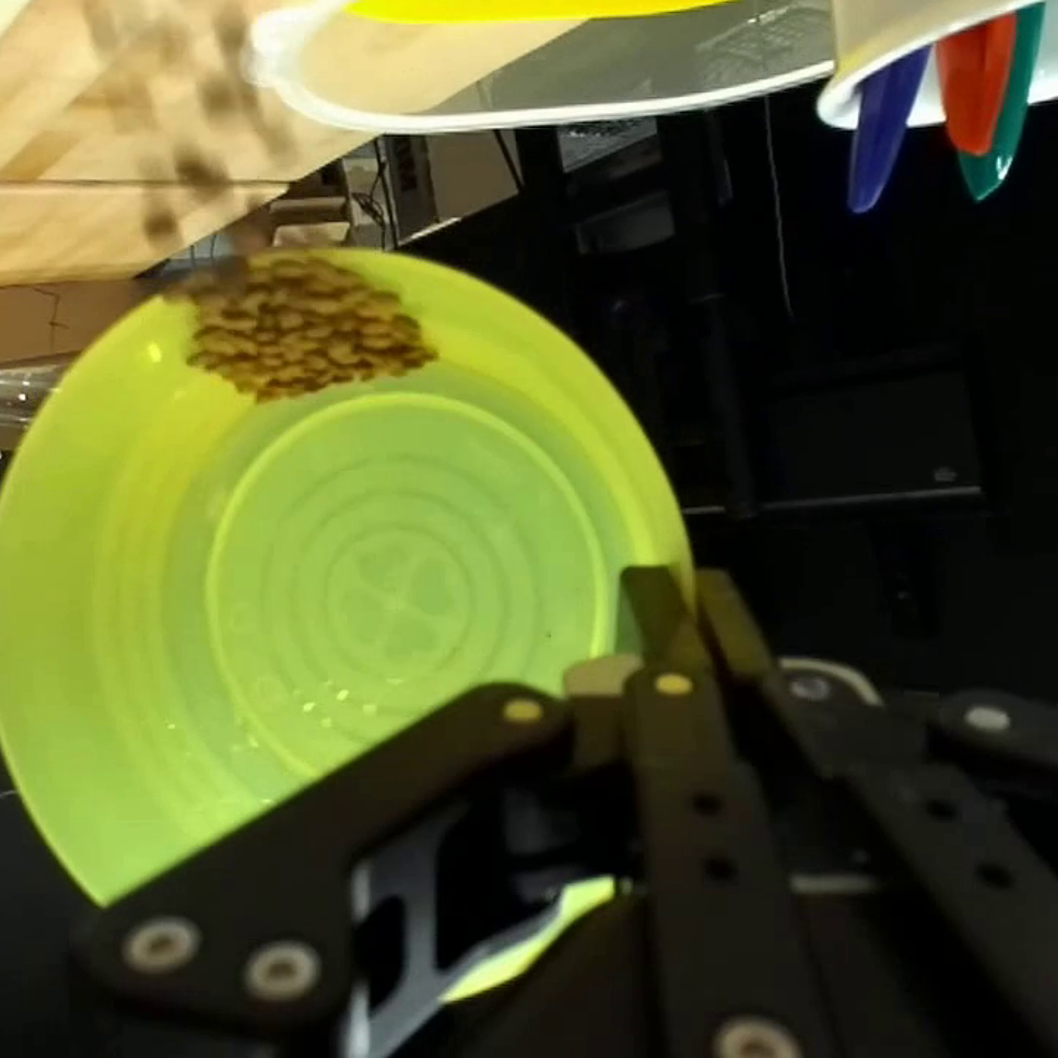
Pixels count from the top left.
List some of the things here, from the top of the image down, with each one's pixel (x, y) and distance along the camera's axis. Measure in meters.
1. red plastic utensil: [974, 63]; 0.179 m
2. blue plastic utensil: [888, 96]; 0.210 m

